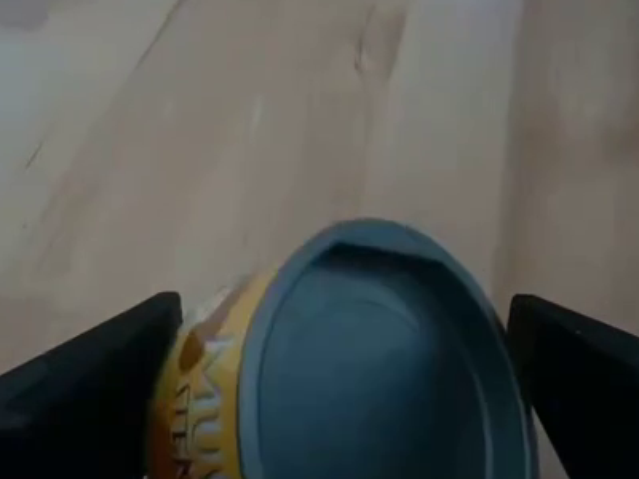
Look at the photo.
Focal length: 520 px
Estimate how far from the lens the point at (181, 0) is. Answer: Its depth is about 206 mm.
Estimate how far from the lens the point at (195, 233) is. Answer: Its depth is about 151 mm.
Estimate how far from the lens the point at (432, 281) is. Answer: Its depth is about 101 mm.
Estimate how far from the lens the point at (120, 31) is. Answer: Its depth is about 195 mm.
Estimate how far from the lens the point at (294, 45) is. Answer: Its depth is about 193 mm.
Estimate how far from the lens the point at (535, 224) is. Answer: Its depth is about 157 mm.
